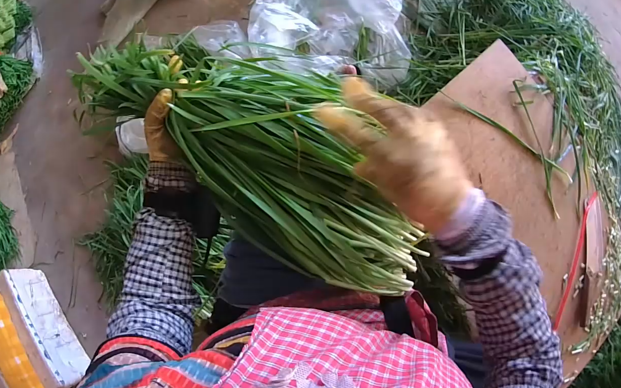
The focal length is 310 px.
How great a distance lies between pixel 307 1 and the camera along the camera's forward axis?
0.951m

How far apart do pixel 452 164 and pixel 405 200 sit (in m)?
0.056

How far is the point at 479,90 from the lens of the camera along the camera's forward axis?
505mm

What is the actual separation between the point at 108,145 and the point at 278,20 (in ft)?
2.434

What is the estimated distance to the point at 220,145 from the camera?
331 mm

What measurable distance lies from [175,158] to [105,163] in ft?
2.604

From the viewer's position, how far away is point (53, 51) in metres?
1.066

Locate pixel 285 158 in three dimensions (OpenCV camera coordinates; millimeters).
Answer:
(-26, -38, 333)

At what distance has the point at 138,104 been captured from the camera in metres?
0.335

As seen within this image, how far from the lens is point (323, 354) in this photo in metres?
0.226

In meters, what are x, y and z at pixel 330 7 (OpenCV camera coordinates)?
(0.088, -0.643, 0.936)

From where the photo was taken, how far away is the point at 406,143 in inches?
10.26

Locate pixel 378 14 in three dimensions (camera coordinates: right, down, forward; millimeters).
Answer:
(225, -546, 826)

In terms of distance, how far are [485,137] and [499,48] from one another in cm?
21.5

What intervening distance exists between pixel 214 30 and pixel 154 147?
0.685 meters

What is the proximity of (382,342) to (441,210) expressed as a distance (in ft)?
0.437

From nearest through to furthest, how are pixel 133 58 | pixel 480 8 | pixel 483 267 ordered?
pixel 483 267 → pixel 133 58 → pixel 480 8

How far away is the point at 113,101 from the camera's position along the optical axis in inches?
13.94

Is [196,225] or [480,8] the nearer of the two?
[196,225]

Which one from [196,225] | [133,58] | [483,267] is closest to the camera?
[483,267]

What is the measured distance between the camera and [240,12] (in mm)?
968

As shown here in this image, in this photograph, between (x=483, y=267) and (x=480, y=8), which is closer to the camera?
(x=483, y=267)
